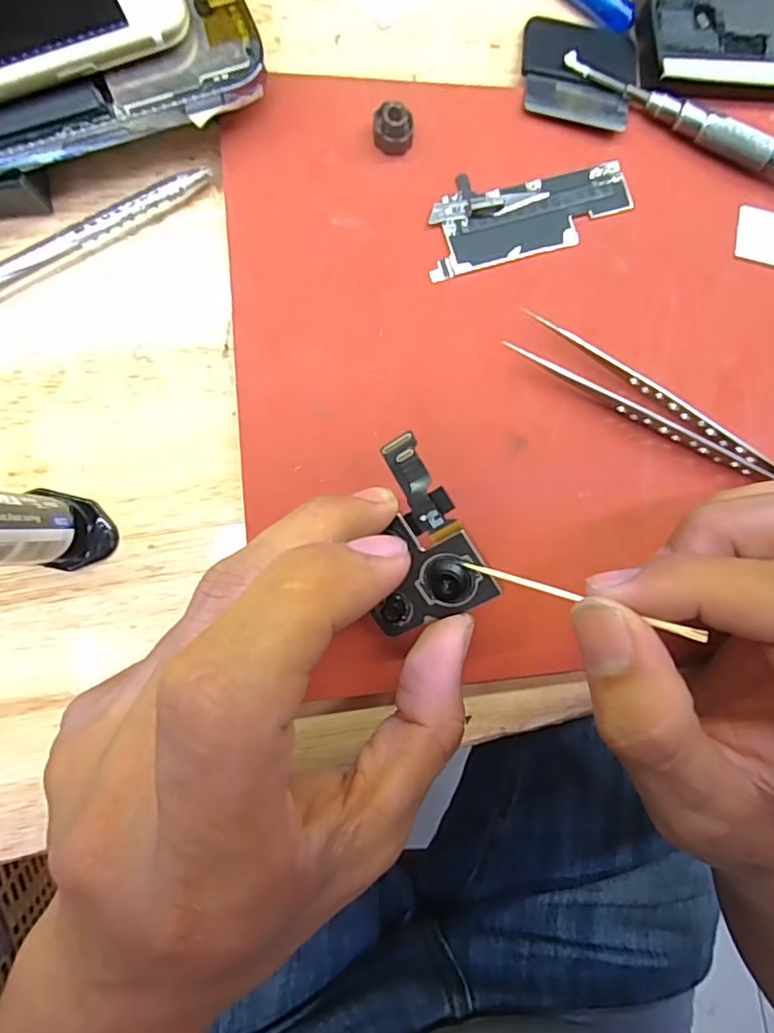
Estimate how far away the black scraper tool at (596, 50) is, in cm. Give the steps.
Edges: (521, 72), (638, 72)
Real size across the line of sight ≈ 4.0 cm
Size in pixels = 638 - 521 = 117 px
Focal length ≈ 570 px
Depth = focal length × real size / size in pixels = 570 × 4.0 / 117 = 19.5 cm
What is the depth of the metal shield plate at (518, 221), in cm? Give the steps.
Edges: (430, 227), (624, 175)
Real size across the line of sight ≈ 6.6 cm
Size in pixels = √((624 - 430)² + (227 - 175)²) = 201 px
Depth = focal length × real size / size in pixels = 570 × 6.6 / 201 = 18.7 cm
